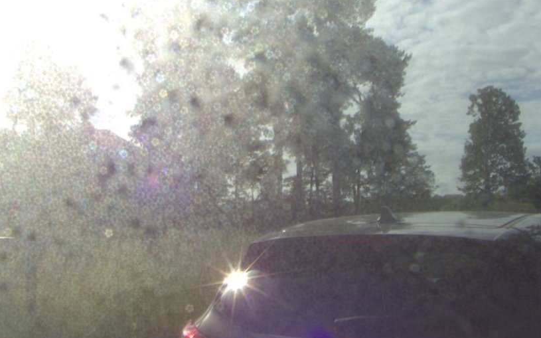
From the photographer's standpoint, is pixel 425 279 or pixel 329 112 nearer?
pixel 425 279

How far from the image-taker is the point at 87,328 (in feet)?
18.9

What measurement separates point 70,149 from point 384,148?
99.5 feet

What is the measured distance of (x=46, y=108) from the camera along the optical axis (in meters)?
66.1

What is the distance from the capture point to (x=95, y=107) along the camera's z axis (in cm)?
6321

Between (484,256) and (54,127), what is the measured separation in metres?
67.2

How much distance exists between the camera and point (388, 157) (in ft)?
155

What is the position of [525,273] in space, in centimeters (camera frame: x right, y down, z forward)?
(89, 36, 238)

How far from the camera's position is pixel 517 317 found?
11.7 ft

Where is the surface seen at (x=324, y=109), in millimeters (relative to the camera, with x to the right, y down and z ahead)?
(3707, -3972, 47654)

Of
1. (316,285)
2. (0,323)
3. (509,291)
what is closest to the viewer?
(509,291)

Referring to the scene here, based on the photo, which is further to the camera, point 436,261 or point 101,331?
point 101,331

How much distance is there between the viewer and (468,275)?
8.93 feet

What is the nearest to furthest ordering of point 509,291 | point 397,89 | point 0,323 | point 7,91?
point 509,291 → point 0,323 → point 397,89 → point 7,91

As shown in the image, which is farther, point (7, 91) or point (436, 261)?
point (7, 91)

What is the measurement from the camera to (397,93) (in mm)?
49153

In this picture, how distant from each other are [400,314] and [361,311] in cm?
23

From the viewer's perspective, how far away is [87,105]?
63161 millimetres

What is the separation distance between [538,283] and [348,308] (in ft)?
5.61

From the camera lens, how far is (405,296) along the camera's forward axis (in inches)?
114

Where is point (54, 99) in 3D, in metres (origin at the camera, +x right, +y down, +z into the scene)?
(-22.39, -6.89, 66.30)

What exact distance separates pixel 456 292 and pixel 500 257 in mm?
445

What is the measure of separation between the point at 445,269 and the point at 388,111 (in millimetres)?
47235
